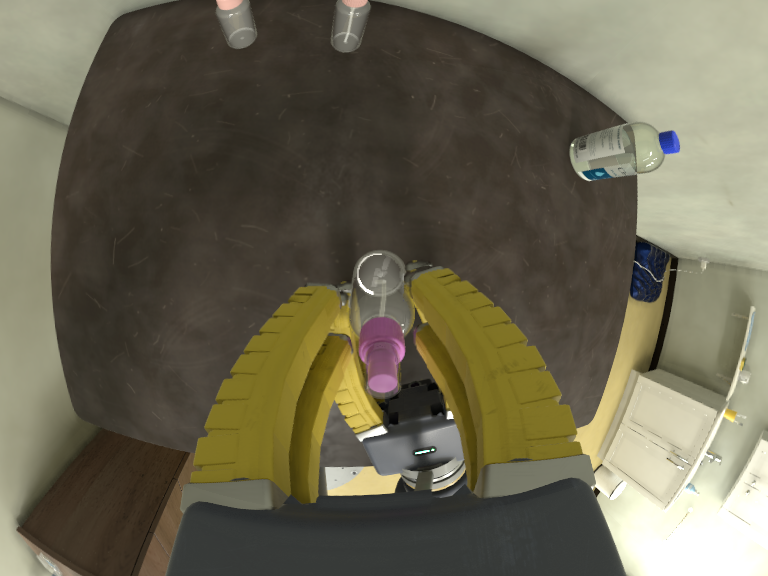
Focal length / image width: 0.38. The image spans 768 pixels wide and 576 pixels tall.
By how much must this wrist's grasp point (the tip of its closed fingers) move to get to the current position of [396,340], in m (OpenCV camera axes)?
(0.009, 0.010, -0.006)

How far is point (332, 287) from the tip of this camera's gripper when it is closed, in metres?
0.029

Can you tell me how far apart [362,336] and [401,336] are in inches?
0.77

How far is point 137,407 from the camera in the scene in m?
0.255

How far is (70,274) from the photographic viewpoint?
0.690 feet

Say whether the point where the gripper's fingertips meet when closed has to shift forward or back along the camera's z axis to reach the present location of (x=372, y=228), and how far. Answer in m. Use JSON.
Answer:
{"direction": "forward", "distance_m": 0.143}

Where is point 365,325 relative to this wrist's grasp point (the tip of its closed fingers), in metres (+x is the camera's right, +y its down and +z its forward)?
(-0.007, 0.004, 0.005)

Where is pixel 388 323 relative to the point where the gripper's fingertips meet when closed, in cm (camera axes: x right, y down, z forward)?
(0.5, 0.2, 0.1)

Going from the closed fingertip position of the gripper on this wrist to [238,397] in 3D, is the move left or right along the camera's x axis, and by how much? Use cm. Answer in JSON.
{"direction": "left", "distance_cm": 4.1}

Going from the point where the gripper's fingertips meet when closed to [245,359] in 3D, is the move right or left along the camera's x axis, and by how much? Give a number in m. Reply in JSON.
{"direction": "left", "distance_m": 0.046}

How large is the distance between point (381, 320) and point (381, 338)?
1.3 centimetres

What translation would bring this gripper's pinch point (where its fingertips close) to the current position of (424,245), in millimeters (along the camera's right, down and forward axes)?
(45, -61, 158)

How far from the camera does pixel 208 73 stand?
21.9cm

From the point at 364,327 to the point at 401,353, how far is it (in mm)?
23

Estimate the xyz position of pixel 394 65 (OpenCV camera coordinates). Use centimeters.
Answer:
(1.2, -25.3, 26.4)

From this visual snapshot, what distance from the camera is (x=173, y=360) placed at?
261mm

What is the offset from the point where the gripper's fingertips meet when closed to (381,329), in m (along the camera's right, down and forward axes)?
(0.001, 0.005, -0.005)

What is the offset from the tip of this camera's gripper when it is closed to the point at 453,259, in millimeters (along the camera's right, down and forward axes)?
(79, -47, 168)

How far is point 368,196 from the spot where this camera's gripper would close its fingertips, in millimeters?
175

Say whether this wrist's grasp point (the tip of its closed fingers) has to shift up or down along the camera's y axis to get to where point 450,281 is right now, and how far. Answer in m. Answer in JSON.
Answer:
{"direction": "up", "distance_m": 0.019}
